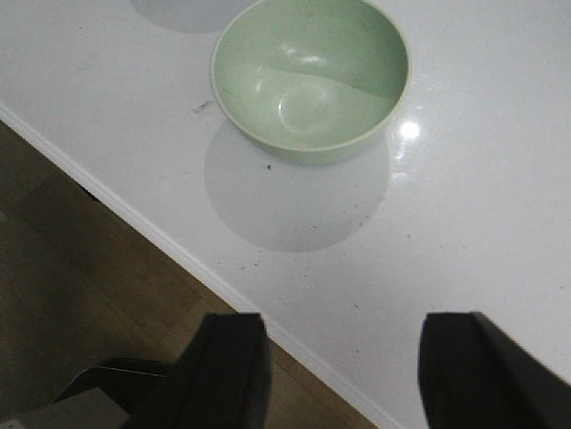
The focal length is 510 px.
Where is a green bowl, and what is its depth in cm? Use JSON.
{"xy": [310, 63], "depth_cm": 39.5}
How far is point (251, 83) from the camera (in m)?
0.378
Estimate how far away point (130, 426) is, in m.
0.080
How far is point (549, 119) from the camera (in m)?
0.399
